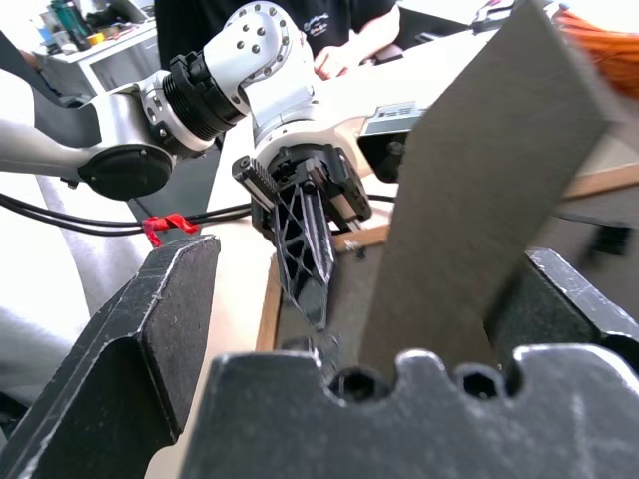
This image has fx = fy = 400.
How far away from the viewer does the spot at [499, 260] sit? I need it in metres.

I'd estimate 0.08 m.

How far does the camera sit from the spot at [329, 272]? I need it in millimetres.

193 mm, roughly.

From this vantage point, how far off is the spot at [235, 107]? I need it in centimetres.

The camera is 28 cm from the spot at [235, 107].

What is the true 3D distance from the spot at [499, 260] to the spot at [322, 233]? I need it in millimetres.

Looks like 134 mm.

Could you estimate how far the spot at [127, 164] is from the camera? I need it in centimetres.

The spot at [127, 164] sits about 29 cm away.

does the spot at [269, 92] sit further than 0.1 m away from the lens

Yes.

